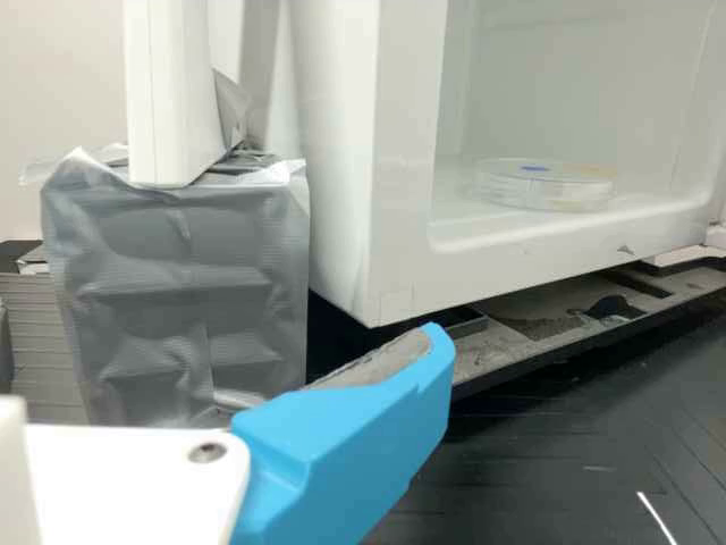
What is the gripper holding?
Nothing
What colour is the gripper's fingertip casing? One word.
Blue
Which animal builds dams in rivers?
The beaver
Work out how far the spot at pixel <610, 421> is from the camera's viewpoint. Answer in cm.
around 23.2 cm
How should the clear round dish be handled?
Gently, by its edges
